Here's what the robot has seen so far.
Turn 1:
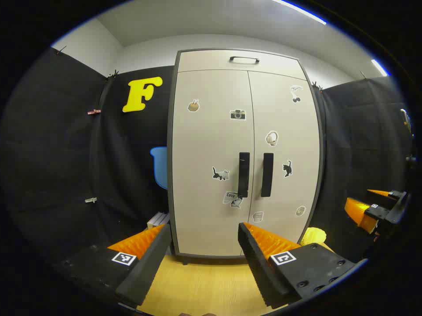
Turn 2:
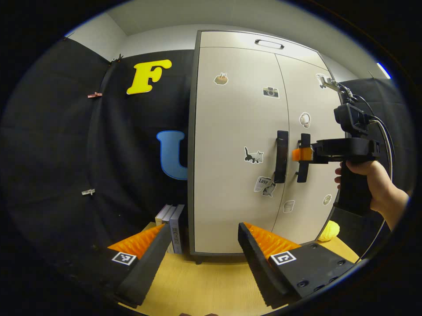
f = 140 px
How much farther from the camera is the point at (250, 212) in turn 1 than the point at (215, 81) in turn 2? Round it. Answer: 0.08 m
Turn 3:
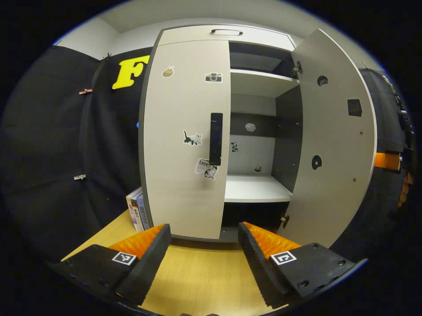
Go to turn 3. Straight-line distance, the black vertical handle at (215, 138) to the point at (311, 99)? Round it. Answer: 0.31 m
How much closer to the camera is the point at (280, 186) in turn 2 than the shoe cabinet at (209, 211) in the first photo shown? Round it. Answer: 0.07 m
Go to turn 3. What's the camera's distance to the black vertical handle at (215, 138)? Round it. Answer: 0.34 m
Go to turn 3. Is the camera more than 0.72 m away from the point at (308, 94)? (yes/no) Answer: no
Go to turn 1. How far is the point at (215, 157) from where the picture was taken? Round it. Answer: 0.41 m
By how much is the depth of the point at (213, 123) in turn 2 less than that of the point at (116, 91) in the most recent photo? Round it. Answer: 0.33 m
